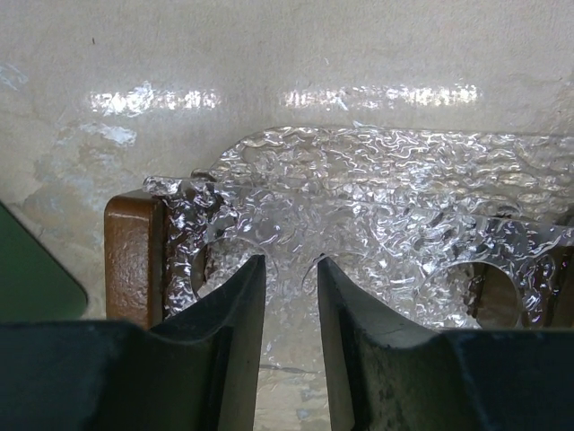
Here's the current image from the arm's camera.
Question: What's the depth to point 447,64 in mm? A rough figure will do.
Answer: 181 mm.

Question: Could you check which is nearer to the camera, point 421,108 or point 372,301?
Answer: Point 372,301.

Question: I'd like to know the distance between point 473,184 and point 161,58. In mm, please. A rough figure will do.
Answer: 184 mm.

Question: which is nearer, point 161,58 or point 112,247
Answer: Point 112,247.

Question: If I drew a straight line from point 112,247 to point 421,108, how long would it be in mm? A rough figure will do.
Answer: 162 mm.

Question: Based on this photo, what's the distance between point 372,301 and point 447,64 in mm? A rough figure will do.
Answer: 147 mm.

